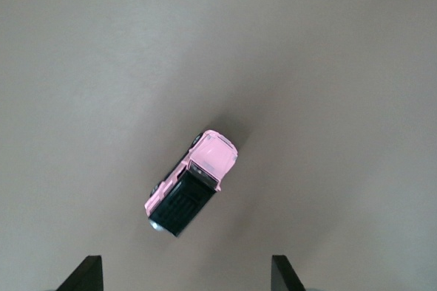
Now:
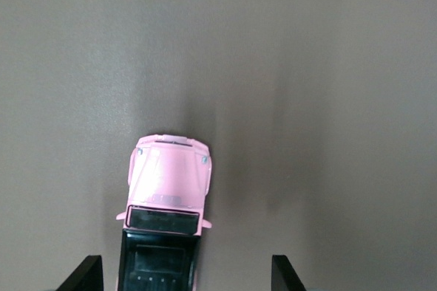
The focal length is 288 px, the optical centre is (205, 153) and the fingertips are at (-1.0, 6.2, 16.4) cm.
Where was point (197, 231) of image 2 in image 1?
[216, 188]
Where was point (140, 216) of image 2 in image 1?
[193, 167]
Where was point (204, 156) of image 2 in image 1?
[234, 156]
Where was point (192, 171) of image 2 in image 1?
[226, 159]
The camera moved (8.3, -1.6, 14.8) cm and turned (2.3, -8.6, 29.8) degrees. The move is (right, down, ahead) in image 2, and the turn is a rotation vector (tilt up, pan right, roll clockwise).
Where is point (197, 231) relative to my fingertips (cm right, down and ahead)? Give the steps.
Match in image 1: (216, 188)
Lens distortion: small
Without the rotation = (216, 188) rotated by (-2.3, 8.6, -29.8) degrees = (278, 179)
Shift in x = 278 − 197 = 81 px
Pixels from centre = 278 − 205 = 73 px
Depth = (focal length × move right − pixels from centre × move ahead) / shift = (288 × 8.3 − 73 × 14.8) / 81 = (2390.4 − 1080.4) / 81 = 1310 / 81 = 16.2 cm
Right of the camera = (x − centre x) × depth / focal length = (197 − 205) × 16.2 / 288 = -0.4 cm
Down from the camera = (y − centre y) × depth / focal length = (231 − 153) × 16.2 / 288 = 4.4 cm
From the fingertips = (right, down, depth) − fingertips = (-0.4, 4.4, 16.2) − (-1.0, 6.2, 16.4) = (0.6, -1.8, -0.2) cm
If I closed now, would that point be between the fingertips? maybe
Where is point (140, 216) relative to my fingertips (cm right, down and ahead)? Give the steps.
Match in image 1: (193, 167)
Lens distortion: small
Without the rotation = (193, 167) rotated by (-2.3, 8.6, -29.8) degrees = (246, 171)
Shift in x = 246 − 140 = 106 px
Pixels from centre = 246 − 205 = 41 px
Depth = (focal length × move right − pixels from centre × move ahead) / shift = (288 × 8.3 − 41 × 14.8) / 106 = (2390.4 − 606.8) / 106 = 1783.6 / 106 = 16.8 cm
Right of the camera = (x − centre x) × depth / focal length = (140 − 205) × 16.8 / 288 = -3.8 cm
Down from the camera = (y − centre y) × depth / focal length = (216 − 153) × 16.8 / 288 = 3.7 cm
From the fingertips = (right, down, depth) − fingertips = (-3.8, 3.7, 16.8) − (-1.0, 6.2, 16.4) = (-2.8, -2.5, 0.4) cm
If I closed now, would that point be between the fingertips? no
